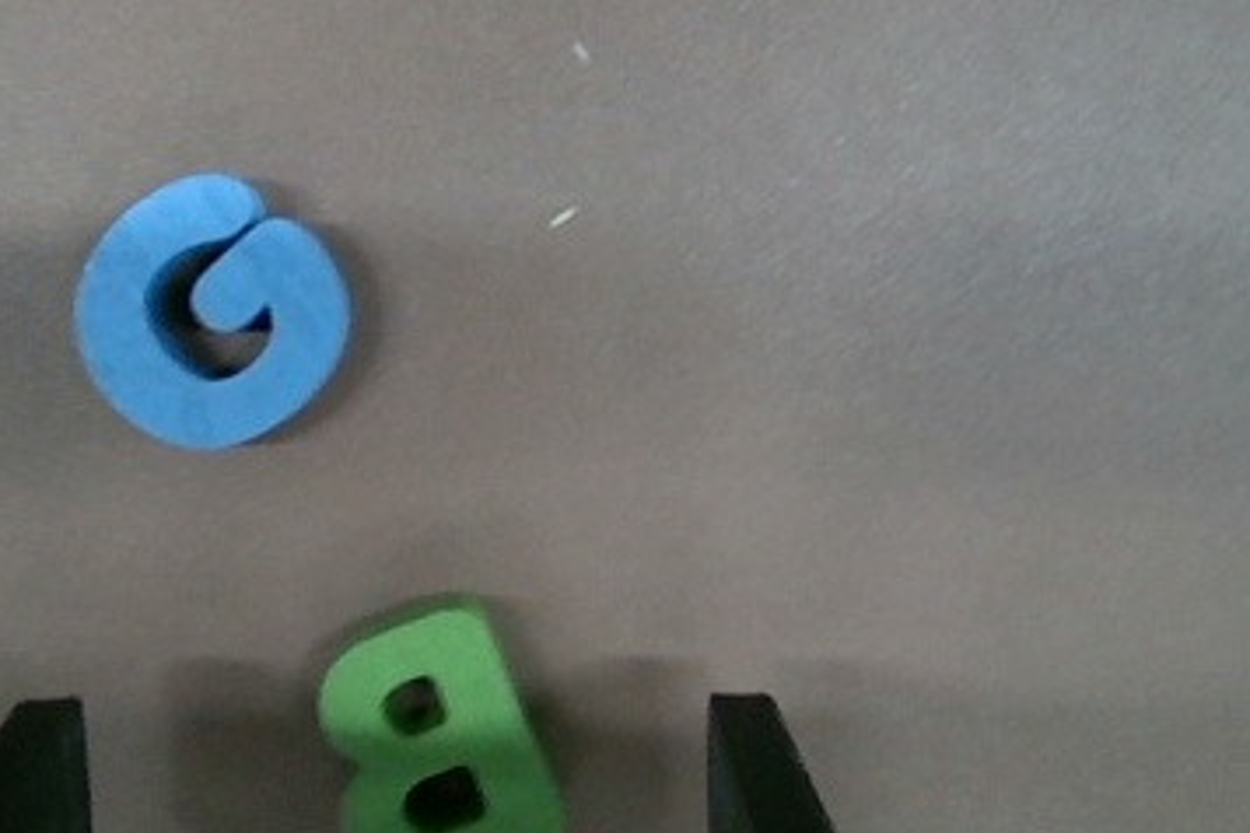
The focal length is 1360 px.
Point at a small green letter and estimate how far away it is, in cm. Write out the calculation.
Pixel: (449, 803)
Endpoints: (351, 784), (524, 715)
Size in the image = sqrt((524 - 351)**2 + (784 - 715)**2) = 186 px
Real size ~ 2.2 cm
Distance from the camera = focal length * real size / size in the image = 1360 * 2.2 / 186 = 16.1 cm
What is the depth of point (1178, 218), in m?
0.164
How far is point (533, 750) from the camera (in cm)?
16.1
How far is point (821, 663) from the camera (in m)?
0.166
